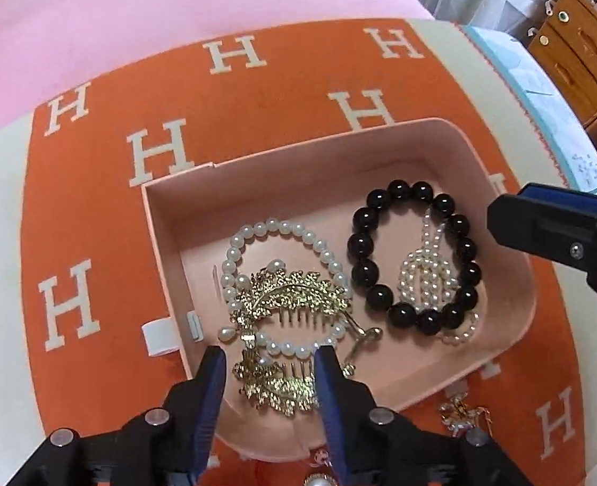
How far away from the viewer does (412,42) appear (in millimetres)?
262

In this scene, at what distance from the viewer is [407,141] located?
0.582 feet

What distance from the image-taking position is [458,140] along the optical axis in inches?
6.70

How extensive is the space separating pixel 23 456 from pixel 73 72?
535 mm

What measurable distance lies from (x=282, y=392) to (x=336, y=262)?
0.239 ft

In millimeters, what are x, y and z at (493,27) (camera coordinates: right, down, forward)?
(708, -774, 825)

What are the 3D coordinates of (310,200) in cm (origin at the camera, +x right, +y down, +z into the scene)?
(0.7, -2.4, 18.6)

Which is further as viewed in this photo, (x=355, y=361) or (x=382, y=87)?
(x=382, y=87)

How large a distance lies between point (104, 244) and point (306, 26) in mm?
251

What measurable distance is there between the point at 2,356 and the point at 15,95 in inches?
20.24

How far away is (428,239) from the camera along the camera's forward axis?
0.185 meters

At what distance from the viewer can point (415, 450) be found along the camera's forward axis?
0.064m

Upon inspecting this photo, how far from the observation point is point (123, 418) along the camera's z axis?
5.61 inches

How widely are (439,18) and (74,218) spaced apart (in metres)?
1.431

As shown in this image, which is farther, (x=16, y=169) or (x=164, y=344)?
(x=16, y=169)

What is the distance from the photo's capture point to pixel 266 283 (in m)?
0.166

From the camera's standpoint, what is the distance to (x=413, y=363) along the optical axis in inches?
6.51

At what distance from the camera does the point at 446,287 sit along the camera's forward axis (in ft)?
0.574

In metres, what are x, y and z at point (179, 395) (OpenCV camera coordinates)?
(-0.034, 0.044, 0.082)

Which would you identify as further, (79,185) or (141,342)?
(79,185)

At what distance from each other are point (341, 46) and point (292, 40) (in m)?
0.042
